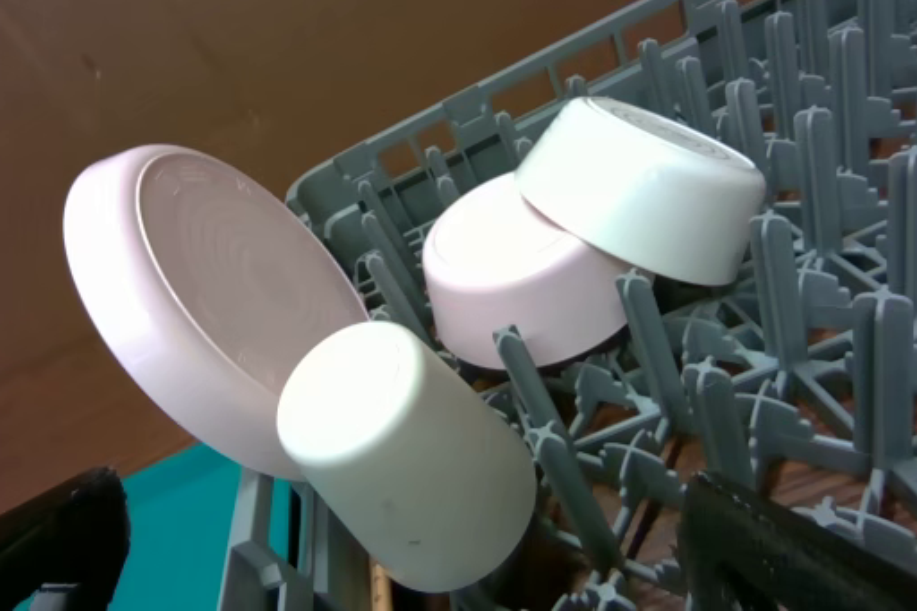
In the wrist image, what vertical offset does the grey dish rack at x=794, y=72 have from the end effector's pointing axis?
Answer:
Move 0.044 m up.
Looking down the gripper's axis, how far ahead of the tips is the white cup at x=412, y=457?
Answer:
0.069 m ahead.
How much does the wrist need to advance for the fingertips to be even with the grey dish rack at x=794, y=72?
Answer:
The grey dish rack at x=794, y=72 is 0.296 m ahead.
